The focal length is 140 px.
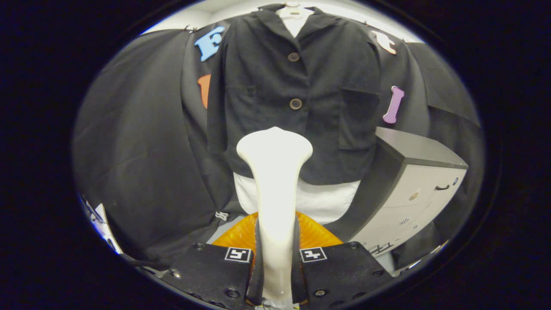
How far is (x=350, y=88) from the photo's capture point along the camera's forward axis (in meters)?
0.230

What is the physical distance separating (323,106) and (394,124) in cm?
85.2

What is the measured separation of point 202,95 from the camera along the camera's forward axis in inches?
27.47

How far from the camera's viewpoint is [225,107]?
0.962ft

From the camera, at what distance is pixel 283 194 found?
116 millimetres

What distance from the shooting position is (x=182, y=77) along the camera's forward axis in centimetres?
60.3

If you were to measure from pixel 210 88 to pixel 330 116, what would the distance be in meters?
0.297

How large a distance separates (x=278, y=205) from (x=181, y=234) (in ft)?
4.475

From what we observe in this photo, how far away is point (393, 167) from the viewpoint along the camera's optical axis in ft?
0.769

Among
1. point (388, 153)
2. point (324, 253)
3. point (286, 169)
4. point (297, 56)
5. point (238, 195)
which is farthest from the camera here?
point (238, 195)

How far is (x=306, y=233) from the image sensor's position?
95 mm

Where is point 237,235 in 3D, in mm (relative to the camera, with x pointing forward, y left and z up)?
(89, 33, -71)

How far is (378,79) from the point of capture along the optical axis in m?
0.210

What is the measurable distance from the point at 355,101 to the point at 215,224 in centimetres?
150.7

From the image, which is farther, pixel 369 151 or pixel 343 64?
pixel 369 151

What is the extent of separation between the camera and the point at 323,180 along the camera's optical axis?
0.297 meters

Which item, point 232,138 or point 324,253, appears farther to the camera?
point 232,138

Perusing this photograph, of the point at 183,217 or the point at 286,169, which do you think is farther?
the point at 183,217

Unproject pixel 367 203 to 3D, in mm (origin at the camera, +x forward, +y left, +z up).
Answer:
(316, -252, -154)

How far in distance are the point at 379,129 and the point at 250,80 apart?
0.447 m

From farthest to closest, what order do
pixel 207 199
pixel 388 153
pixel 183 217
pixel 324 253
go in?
1. pixel 207 199
2. pixel 183 217
3. pixel 388 153
4. pixel 324 253

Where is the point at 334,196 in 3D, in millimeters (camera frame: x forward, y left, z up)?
(322, -140, -117)

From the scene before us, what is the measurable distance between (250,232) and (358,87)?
339mm
